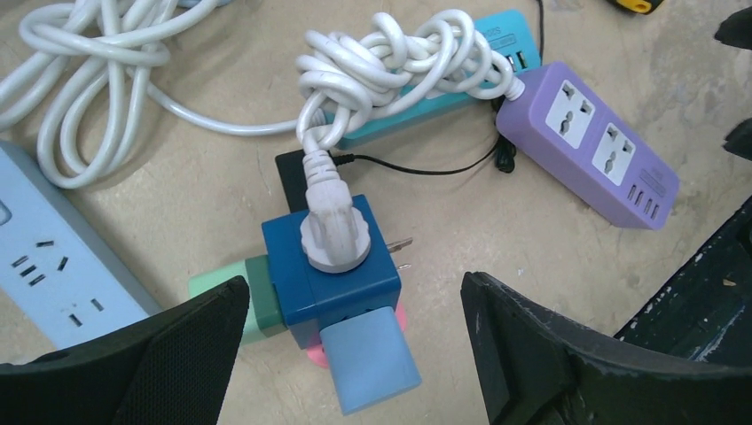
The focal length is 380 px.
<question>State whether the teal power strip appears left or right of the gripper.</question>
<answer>Should be right.</answer>
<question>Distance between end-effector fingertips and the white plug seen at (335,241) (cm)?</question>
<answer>Something like 2.8 centimeters.</answer>
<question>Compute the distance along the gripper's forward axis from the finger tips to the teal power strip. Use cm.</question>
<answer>Roughly 19.4 centimeters.</answer>
